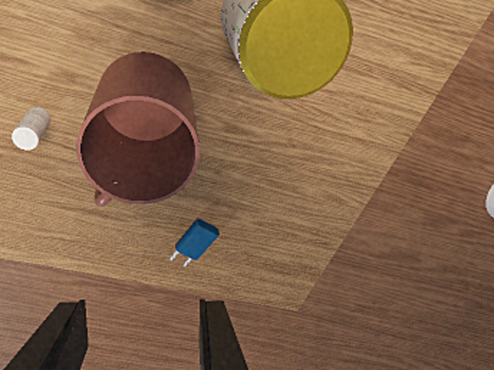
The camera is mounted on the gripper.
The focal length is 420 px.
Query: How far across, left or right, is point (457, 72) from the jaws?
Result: 27.2 cm to the right.
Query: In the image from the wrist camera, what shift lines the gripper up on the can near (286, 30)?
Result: 7.6 cm to the right; 9.3 cm up.
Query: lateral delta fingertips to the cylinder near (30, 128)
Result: 11.9 cm to the left.
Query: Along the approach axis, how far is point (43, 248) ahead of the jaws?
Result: About 34.3 cm.
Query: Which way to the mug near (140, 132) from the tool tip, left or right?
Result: Left.
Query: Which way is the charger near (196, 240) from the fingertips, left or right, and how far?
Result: 2.3 cm to the right.
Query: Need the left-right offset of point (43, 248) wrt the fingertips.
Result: 15.3 cm to the left.
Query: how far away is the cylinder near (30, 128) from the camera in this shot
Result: About 35.4 cm.
